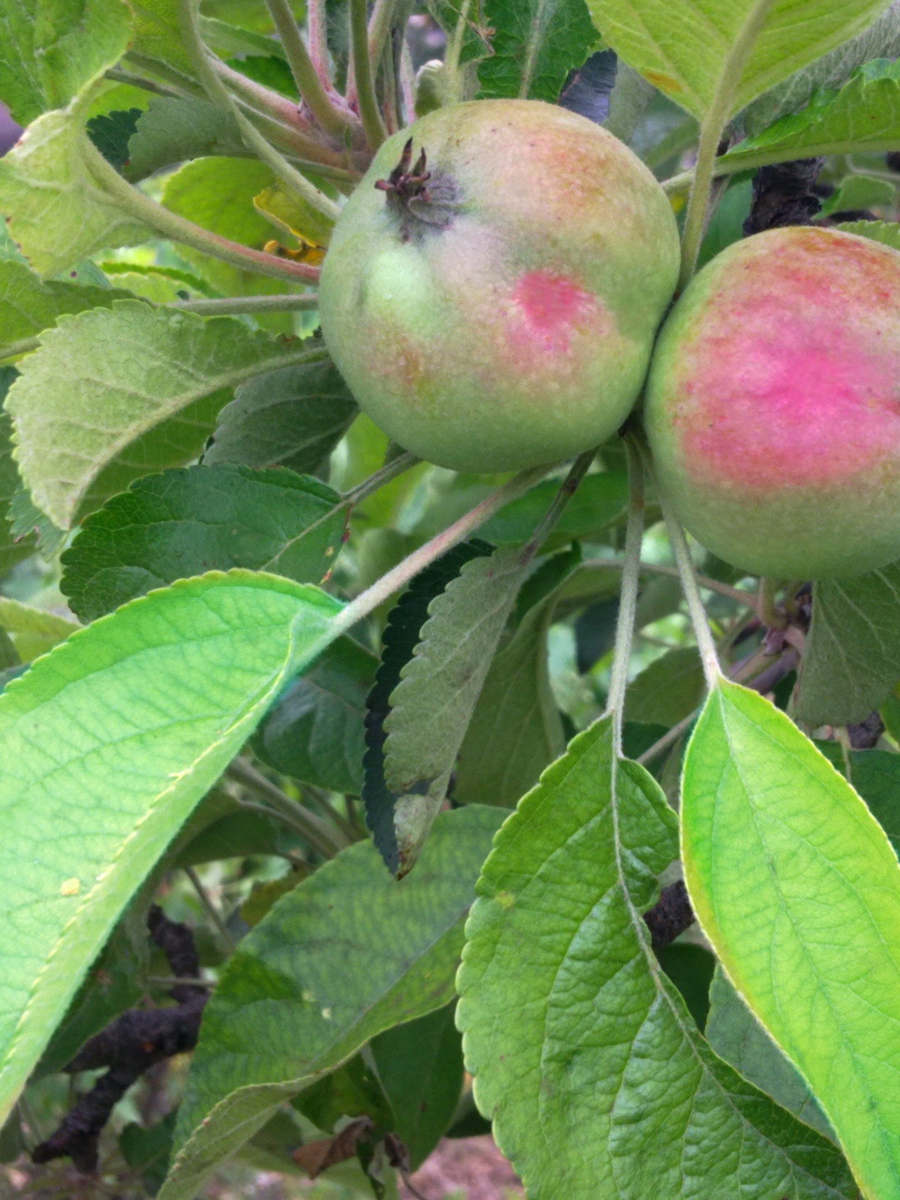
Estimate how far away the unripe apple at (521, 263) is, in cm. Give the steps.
Endpoints: (498, 99), (498, 473)
Actual span ≈ 5.4 cm
Span in the image = 473 - 99 = 374 px
Focal length ≈ 1540 px
Distance = focal length · actual span / span in the image = 1540 · 5.4 / 374 = 22.2 cm
